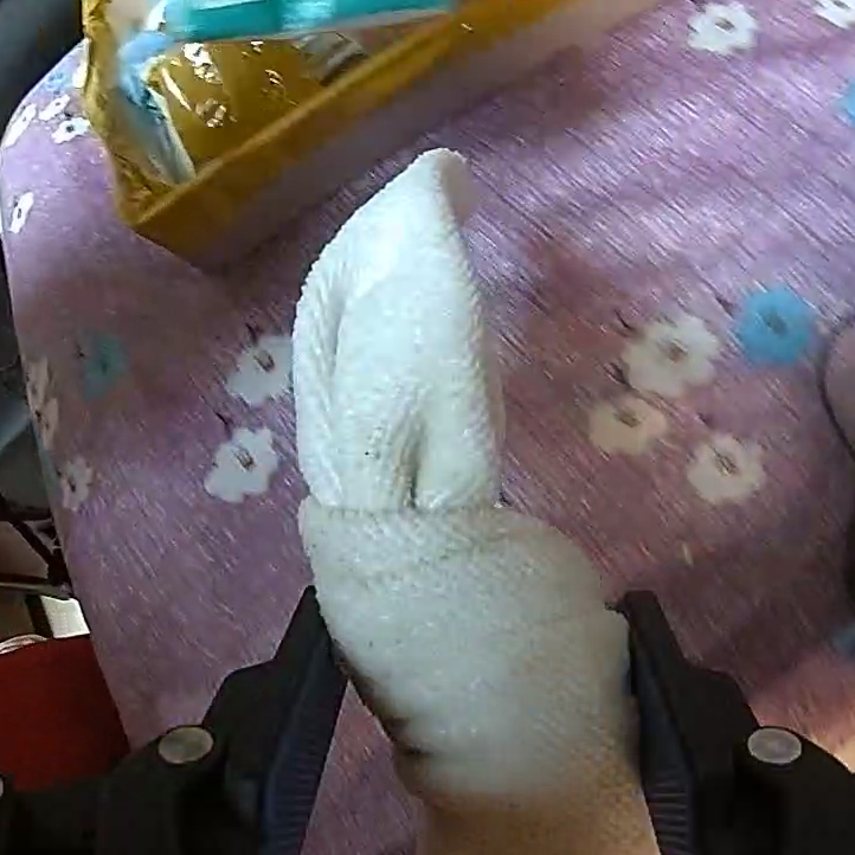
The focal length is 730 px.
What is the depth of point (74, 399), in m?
0.249
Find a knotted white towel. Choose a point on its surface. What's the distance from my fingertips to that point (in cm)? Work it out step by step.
Where the fingertips would meet: pixel (485, 619), depth ≈ 12.9 cm
Knotted white towel: pixel (439, 515), depth ≈ 10.3 cm
Ahead = object depth − fingertip depth = 10.3 − 12.9 = -2.6 cm
Right of the fingertips ≈ -0.7 cm
Down from the fingertips ≈ -2.3 cm
Straight-line distance = √(ahead² + right² + down²) = √((-2.6)² + (-0.7)² + (-2.3)²) = 3.5 cm
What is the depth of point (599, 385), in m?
0.198
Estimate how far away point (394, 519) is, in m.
0.103
